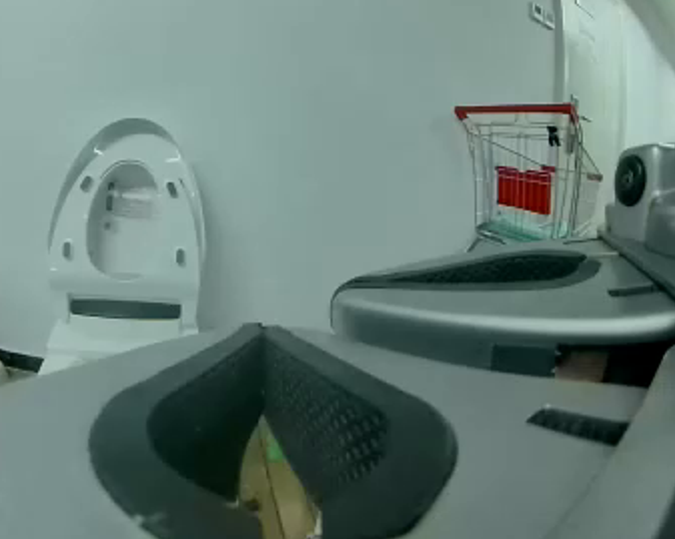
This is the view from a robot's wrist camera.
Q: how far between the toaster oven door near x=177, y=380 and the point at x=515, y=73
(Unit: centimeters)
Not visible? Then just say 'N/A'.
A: N/A
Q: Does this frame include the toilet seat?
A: yes
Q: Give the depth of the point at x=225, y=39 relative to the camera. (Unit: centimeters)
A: 67.3 centimeters
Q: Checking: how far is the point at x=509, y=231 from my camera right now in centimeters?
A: 121.0 centimeters
